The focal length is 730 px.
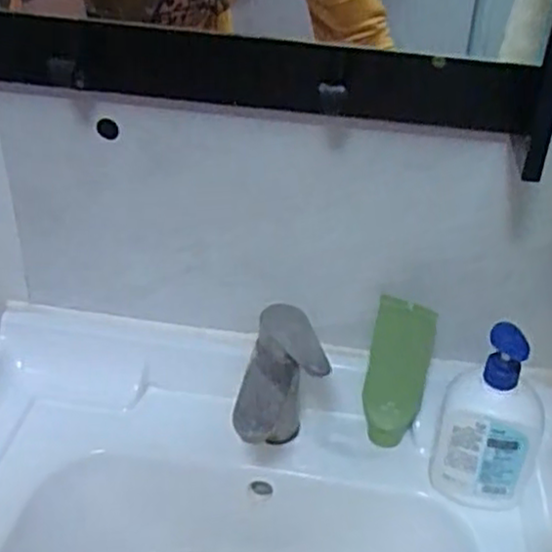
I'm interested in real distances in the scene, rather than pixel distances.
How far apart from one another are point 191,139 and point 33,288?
0.276m

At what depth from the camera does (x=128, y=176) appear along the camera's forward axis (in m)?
0.703

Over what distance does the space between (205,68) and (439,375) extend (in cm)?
39.4

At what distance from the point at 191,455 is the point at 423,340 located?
26.0cm

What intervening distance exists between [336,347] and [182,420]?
0.582 ft

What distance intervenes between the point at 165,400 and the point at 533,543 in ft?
1.273

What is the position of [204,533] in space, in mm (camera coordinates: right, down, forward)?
(-71, 259, 754)

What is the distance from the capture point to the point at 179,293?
0.773 m

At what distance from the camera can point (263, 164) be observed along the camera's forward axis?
26.31 inches

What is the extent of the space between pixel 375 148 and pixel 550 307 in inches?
9.45

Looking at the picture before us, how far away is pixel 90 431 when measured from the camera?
0.761 m

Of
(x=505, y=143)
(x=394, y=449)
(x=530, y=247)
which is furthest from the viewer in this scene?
(x=394, y=449)

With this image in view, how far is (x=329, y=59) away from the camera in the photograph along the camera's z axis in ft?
1.745

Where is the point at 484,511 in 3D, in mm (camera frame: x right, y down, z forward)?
(197, 223, 691)

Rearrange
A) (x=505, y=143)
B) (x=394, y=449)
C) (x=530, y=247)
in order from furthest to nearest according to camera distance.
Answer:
(x=394, y=449), (x=530, y=247), (x=505, y=143)

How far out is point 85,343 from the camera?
2.613 feet

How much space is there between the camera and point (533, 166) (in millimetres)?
519

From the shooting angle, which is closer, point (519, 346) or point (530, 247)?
point (519, 346)

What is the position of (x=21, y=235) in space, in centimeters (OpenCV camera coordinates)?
(-26.4, -4.2, 78.1)

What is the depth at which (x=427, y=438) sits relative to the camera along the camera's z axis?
746 mm

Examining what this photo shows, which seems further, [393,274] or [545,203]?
[393,274]

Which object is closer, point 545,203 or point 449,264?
point 545,203

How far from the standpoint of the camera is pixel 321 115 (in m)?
0.618
